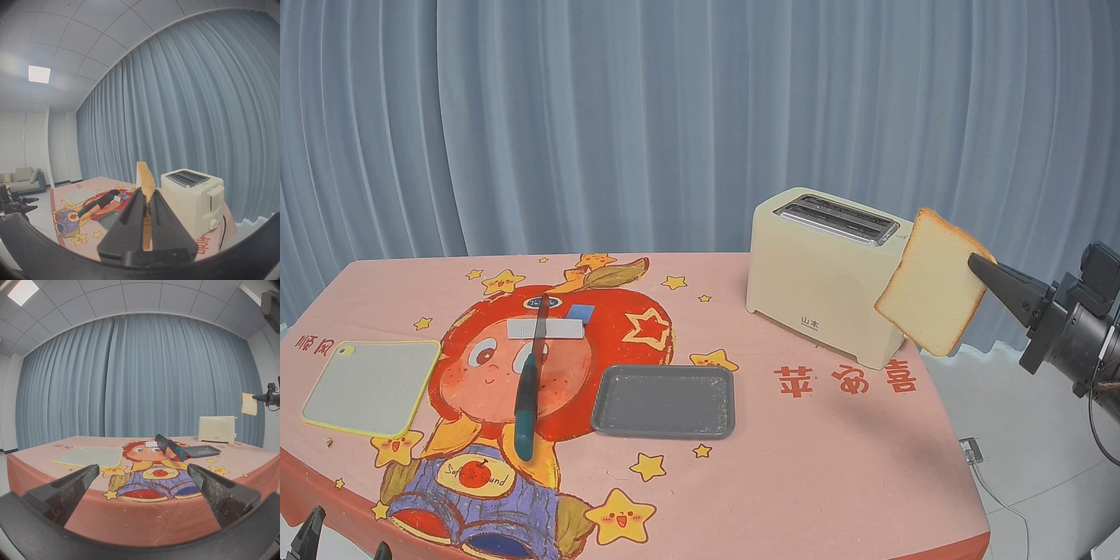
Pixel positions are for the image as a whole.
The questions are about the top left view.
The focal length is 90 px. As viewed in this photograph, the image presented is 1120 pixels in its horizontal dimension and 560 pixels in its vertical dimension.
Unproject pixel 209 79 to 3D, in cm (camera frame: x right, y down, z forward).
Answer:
(68.6, -61.3, 69.7)

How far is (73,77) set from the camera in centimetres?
180.7

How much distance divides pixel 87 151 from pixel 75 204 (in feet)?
8.362

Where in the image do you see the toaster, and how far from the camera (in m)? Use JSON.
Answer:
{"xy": [192, 200], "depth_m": 0.183}

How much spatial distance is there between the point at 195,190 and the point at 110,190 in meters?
0.630

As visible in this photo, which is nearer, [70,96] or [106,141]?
[106,141]

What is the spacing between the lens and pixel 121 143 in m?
1.565

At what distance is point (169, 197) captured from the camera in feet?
0.958

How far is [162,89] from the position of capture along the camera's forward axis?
107.8 cm

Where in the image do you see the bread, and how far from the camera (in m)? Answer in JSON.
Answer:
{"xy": [145, 178], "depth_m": 0.096}

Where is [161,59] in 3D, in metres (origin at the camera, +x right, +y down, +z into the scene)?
(0.279, -1.132, 1.049)

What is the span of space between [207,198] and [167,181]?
154 mm

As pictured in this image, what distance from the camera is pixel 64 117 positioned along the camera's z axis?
3487 millimetres

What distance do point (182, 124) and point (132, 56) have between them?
158.7 cm

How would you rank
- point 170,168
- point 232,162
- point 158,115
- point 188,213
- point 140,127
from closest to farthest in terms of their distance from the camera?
point 188,213
point 232,162
point 170,168
point 158,115
point 140,127

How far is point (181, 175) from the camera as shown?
32.1cm

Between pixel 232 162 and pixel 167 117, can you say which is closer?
pixel 232 162

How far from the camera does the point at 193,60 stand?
30.78 inches

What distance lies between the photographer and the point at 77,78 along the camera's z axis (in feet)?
6.284
